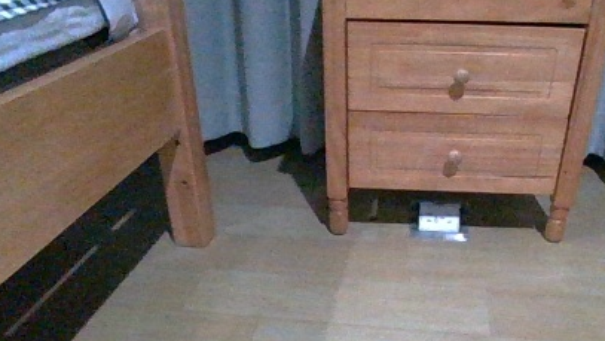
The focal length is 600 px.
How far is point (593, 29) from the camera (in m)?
0.917
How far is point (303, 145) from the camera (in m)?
1.371
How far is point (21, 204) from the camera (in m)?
0.611
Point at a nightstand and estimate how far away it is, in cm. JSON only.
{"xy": [464, 54], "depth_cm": 95.8}
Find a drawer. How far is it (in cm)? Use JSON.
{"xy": [494, 69], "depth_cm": 96.7}
